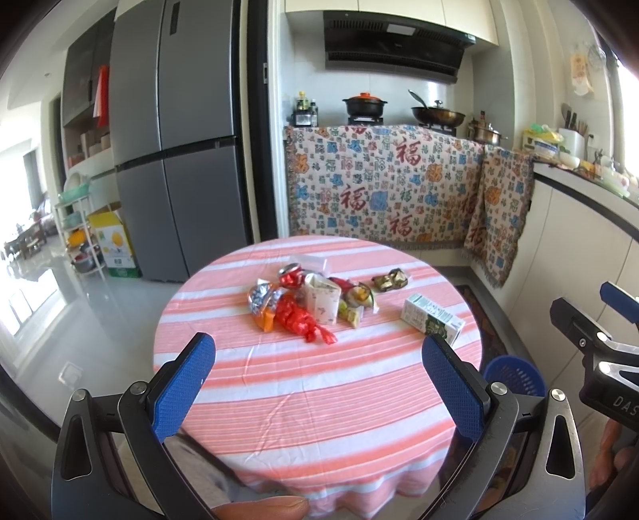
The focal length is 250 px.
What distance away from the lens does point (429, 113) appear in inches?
40.93

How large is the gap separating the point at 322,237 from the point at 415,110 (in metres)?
1.002

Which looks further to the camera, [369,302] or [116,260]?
[116,260]

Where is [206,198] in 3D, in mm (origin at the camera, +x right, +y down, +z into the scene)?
(-532, -319, 1072)

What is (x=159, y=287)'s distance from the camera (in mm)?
1394

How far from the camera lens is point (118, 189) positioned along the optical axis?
1.043 meters

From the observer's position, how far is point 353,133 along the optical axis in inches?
36.77

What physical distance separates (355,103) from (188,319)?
49.34 inches

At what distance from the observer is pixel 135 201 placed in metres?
1.087

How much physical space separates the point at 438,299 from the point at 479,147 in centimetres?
91.6

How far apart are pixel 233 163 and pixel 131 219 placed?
0.779m

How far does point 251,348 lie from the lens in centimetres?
38.9

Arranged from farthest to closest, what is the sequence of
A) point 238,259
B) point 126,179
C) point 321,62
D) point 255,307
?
point 321,62, point 126,179, point 238,259, point 255,307

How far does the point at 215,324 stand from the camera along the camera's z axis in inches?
17.14

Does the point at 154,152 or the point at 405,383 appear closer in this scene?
the point at 405,383

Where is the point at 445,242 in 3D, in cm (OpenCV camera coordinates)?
(68.8, -12.1, 118.1)

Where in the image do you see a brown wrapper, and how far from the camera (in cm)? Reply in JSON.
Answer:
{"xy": [390, 279], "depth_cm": 52.6}

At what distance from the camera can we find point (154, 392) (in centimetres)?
6.1
